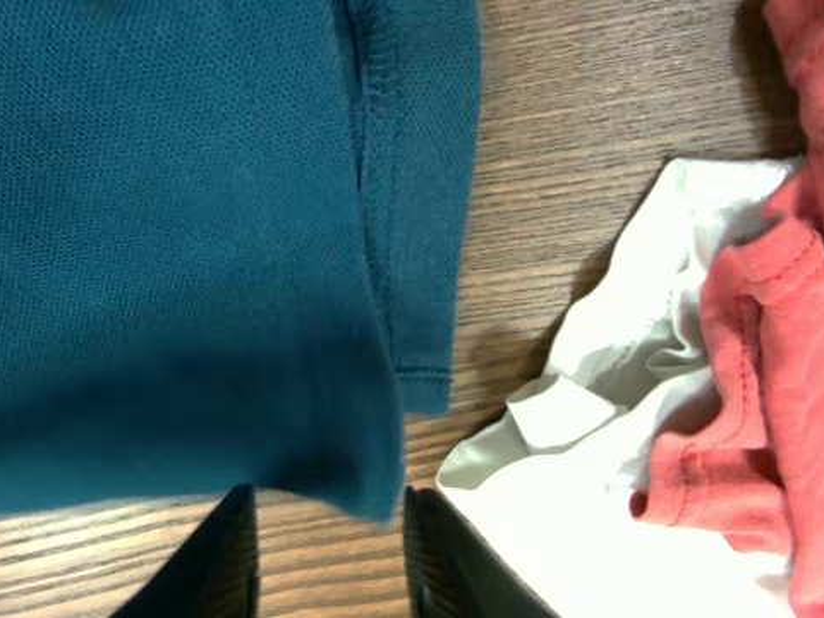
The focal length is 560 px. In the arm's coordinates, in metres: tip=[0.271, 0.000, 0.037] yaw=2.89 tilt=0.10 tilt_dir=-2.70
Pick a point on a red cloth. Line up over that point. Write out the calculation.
Red cloth: at (781, 478)
Spot straight below the gripper: (331, 400)
Gap right in the picture ≈ 0.116 m
Gap up in the picture ≈ -0.025 m
Picture right, in the arm's axes = (cos(yaw), sin(yaw)) = (cos(2.89), sin(2.89)) = (-0.969, 0.249)
Picture up, in the arm's axes = (-sin(yaw), cos(yaw)) = (-0.249, -0.969)
Move = gap right × picture right + gap up × picture up = 0.116 × (-0.969, 0.249) + (-0.025) × (-0.249, -0.969) = (-0.106, 0.053) m
Target = tip + move = (0.271, 0.000) + (-0.106, 0.053) = (0.165, 0.053) m
Length of the move = √((-0.106)² + 0.053²) = 0.119 m
Lined up already (within 0.02 m)? 0.119 ≥ 0.02, so no
